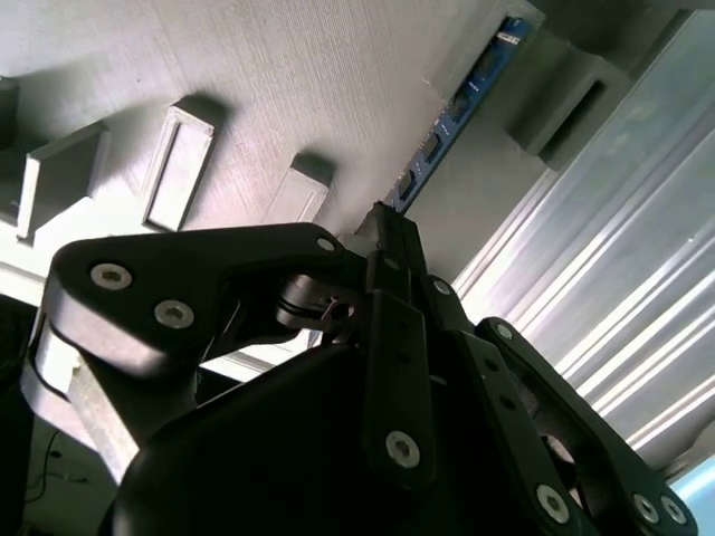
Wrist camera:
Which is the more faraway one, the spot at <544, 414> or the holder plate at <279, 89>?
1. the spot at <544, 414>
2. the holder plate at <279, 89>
2.
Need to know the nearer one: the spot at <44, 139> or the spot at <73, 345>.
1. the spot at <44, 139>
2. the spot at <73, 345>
2.
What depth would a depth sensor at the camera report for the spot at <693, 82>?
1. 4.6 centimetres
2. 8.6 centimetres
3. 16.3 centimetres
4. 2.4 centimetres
3.
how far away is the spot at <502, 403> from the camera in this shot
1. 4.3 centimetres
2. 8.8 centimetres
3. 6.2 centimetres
2.
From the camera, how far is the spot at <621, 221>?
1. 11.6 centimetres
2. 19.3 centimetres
2.
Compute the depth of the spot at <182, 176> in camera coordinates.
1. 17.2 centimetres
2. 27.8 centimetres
1.
